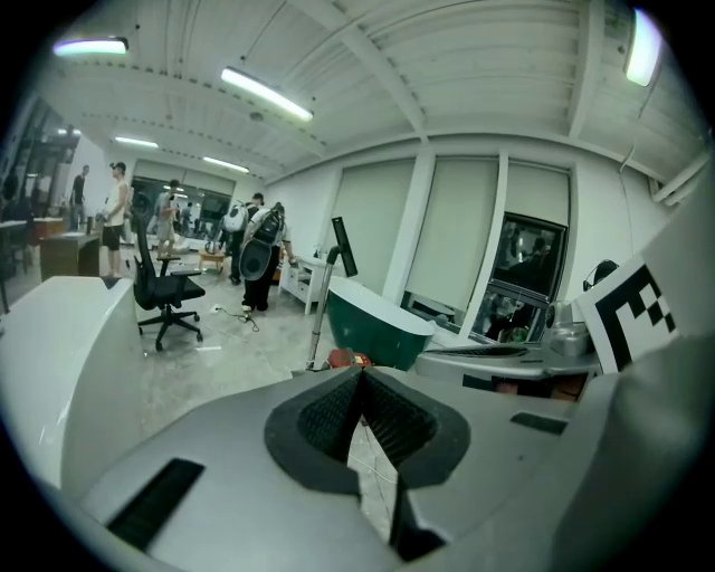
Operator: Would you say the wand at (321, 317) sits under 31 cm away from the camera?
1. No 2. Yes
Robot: 1
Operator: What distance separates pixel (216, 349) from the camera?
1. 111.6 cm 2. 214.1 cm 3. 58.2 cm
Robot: 1
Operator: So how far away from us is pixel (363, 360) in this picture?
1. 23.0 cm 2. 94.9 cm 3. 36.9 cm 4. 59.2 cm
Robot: 2
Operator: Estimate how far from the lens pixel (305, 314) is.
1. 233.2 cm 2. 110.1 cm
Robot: 1
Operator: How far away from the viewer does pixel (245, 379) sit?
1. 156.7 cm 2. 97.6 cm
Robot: 2
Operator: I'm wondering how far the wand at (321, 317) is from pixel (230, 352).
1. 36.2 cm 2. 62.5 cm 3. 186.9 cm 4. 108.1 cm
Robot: 4
